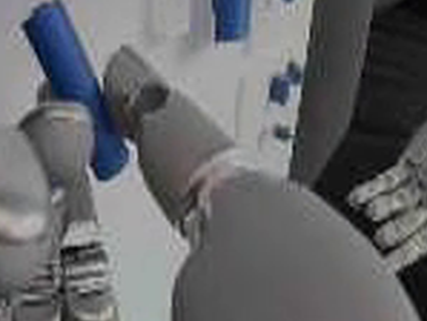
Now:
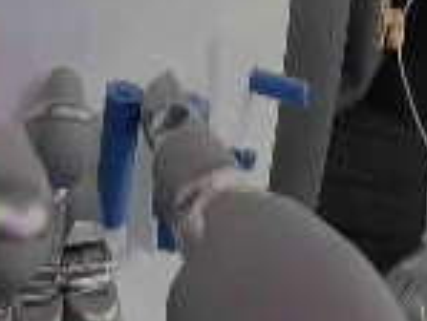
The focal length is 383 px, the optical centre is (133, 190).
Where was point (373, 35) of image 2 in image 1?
out of view
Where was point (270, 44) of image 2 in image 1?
out of view
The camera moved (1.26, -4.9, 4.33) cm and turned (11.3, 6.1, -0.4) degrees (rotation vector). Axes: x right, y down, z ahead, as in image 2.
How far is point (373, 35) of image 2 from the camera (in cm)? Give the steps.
Same point in image 1: out of view, so can't triangulate
Depth ≈ 127.6 cm
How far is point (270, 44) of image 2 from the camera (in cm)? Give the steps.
Same point in image 1: out of view, so can't triangulate
Depth ≈ 30.1 cm
